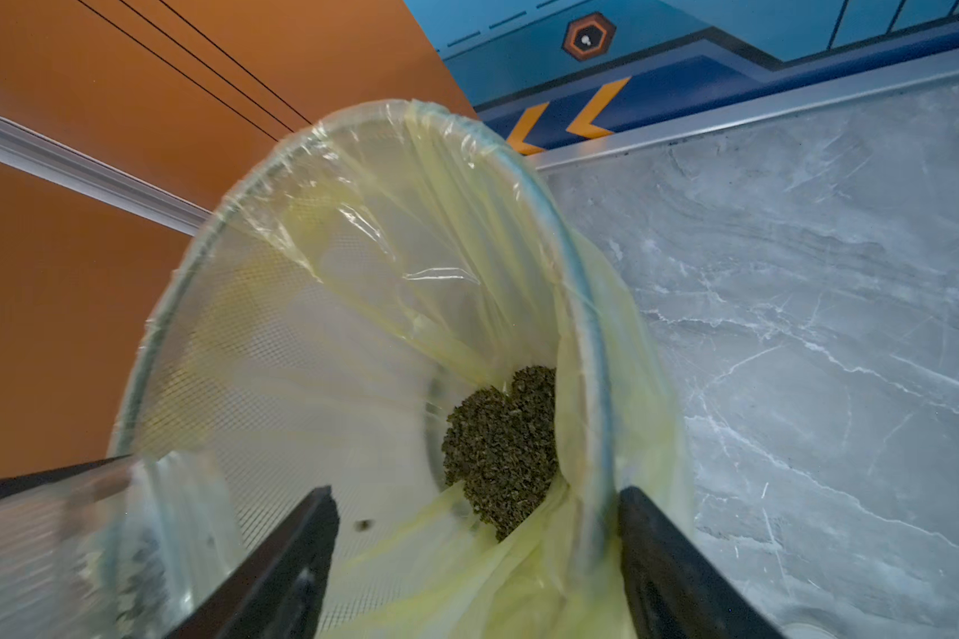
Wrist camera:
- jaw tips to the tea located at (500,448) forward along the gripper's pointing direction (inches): 6.6
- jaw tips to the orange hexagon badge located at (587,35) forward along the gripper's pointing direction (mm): 339
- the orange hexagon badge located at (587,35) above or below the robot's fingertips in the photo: above
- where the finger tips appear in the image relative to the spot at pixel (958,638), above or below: above
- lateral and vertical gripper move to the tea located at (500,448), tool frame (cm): right 2.0, down 16.3
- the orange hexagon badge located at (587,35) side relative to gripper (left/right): right
